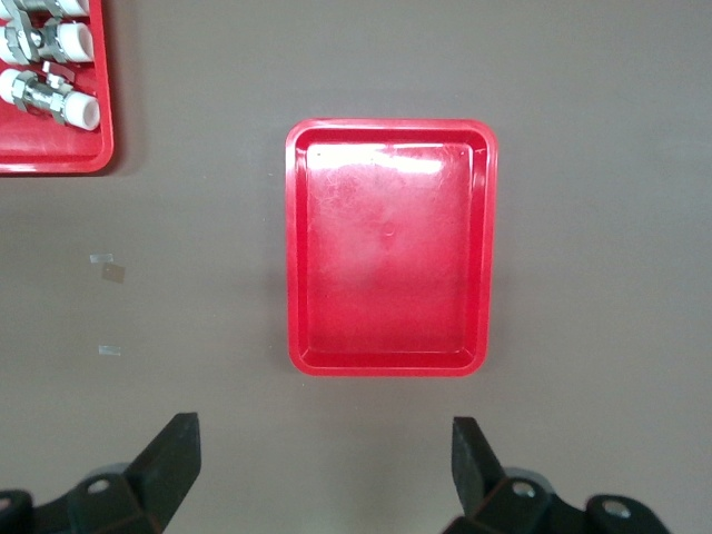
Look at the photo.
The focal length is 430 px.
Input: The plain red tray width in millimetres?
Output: 265 mm
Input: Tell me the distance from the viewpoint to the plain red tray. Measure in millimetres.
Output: 579 mm
